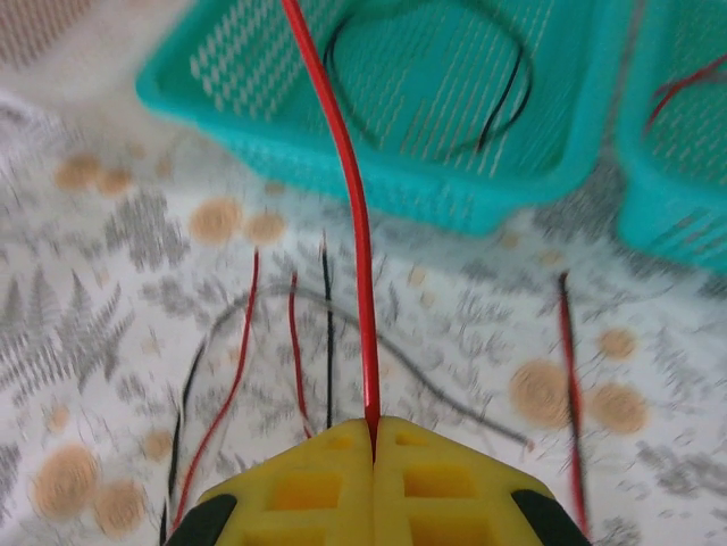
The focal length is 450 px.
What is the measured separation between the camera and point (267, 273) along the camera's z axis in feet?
1.035

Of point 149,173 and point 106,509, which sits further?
point 149,173

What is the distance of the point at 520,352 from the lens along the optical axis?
0.892 feet

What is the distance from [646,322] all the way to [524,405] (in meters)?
0.094

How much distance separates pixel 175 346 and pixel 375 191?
16.9cm

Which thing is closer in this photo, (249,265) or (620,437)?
(620,437)

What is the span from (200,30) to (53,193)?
0.661 feet

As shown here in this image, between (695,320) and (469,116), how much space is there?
0.213m

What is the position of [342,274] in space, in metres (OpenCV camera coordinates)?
(-0.017, 0.001, 0.309)

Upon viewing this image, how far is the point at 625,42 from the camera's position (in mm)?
239

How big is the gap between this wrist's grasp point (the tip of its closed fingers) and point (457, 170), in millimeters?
148

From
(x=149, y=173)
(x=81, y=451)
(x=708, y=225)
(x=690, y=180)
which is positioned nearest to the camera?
(x=690, y=180)

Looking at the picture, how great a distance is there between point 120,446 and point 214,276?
122 millimetres

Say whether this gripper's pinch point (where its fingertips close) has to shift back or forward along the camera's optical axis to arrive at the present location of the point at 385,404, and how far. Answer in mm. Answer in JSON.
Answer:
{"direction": "forward", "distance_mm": 173}

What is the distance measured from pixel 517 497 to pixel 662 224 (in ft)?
0.764

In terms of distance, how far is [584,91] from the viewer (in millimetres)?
221

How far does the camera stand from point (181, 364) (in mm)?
292

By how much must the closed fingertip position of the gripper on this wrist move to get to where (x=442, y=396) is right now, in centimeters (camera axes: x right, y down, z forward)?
(4.4, 3.8, 17.2)

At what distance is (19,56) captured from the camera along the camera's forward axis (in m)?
0.425

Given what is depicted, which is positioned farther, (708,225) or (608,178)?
(608,178)

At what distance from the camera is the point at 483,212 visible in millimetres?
253

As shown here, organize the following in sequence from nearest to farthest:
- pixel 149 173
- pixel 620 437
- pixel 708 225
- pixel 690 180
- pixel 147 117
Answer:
1. pixel 690 180
2. pixel 708 225
3. pixel 620 437
4. pixel 149 173
5. pixel 147 117

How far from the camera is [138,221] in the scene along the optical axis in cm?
35.0

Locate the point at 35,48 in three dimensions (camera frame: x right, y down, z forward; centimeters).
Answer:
(-32.7, -22.1, 43.4)

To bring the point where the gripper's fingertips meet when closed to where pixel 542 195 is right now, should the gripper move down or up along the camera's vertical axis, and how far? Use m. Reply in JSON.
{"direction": "up", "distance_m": 0.070}

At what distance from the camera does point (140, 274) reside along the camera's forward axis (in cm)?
32.7

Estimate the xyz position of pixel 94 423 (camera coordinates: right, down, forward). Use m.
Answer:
(-0.174, 0.096, 0.280)
